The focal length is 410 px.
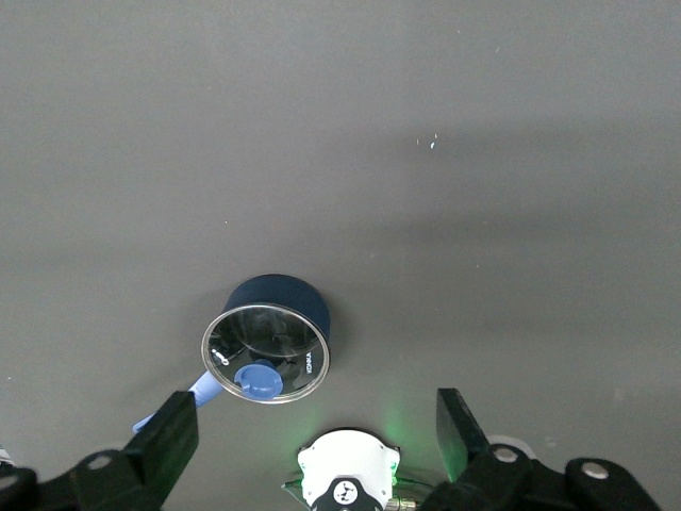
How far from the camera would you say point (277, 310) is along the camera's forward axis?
1.687ft

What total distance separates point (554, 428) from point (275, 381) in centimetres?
52.2

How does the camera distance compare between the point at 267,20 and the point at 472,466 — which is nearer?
the point at 472,466

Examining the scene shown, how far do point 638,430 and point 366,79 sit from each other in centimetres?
74.6

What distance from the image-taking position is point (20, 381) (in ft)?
2.327

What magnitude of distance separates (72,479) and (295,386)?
1.589 feet

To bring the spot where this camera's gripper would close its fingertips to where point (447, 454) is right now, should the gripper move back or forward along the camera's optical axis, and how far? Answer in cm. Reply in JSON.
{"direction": "back", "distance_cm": 3.0}

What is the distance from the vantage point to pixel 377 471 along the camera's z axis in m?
0.711

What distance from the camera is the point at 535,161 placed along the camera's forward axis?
50.0cm

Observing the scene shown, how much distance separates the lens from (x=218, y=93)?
476 mm

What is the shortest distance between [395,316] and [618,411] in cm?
43.4

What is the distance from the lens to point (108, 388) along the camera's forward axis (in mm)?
710

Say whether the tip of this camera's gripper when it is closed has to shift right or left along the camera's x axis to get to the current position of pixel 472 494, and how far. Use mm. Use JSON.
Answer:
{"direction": "right", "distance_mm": 37}

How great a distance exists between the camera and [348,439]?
2.376 ft

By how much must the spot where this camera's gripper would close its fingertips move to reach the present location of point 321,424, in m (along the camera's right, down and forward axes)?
(-0.029, 0.231, 0.570)

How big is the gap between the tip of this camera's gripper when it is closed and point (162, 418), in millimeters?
61

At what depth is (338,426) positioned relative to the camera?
2.409ft

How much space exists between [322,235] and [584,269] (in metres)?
0.366

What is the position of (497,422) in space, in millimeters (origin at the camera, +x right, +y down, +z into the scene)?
(268, 283, 716)

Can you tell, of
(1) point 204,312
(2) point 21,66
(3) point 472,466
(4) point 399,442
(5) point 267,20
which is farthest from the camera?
(4) point 399,442

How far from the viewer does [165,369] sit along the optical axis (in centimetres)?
68.5

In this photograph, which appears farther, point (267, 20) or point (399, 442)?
point (399, 442)

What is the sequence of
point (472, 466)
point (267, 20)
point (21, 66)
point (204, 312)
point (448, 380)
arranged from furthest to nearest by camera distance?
1. point (448, 380)
2. point (204, 312)
3. point (21, 66)
4. point (267, 20)
5. point (472, 466)

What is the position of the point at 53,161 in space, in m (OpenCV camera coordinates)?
(-0.370, -0.126, 0.521)

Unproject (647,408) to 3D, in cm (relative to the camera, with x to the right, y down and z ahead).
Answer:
(51.1, 25.0, 68.9)

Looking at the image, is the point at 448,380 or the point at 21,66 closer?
the point at 21,66

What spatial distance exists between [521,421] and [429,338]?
0.830 ft
